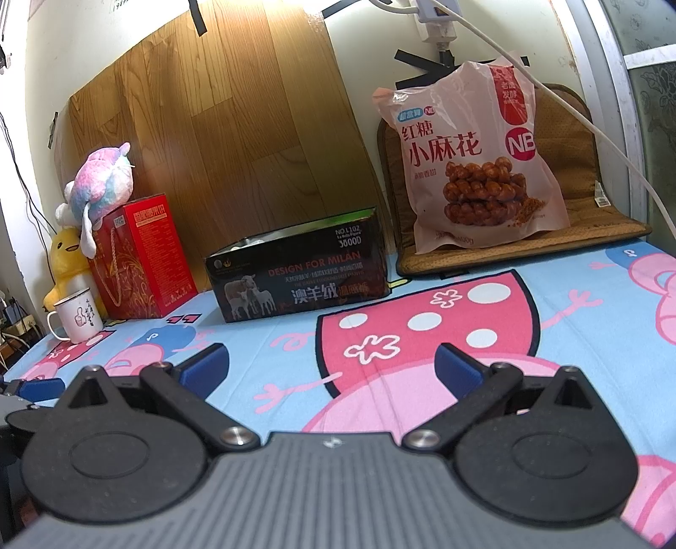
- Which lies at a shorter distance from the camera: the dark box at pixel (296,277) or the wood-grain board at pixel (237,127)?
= dark box
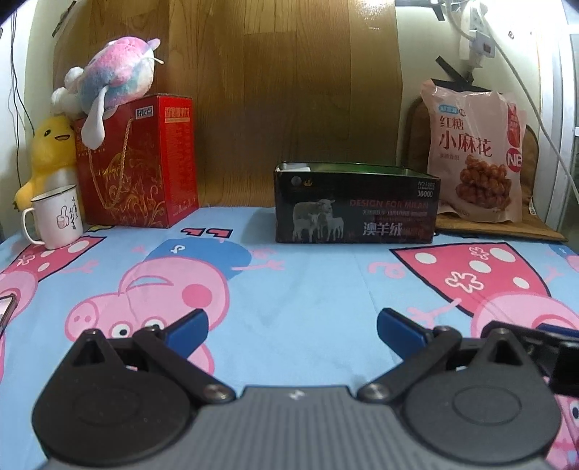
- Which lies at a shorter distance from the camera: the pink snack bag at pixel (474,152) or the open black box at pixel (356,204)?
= open black box
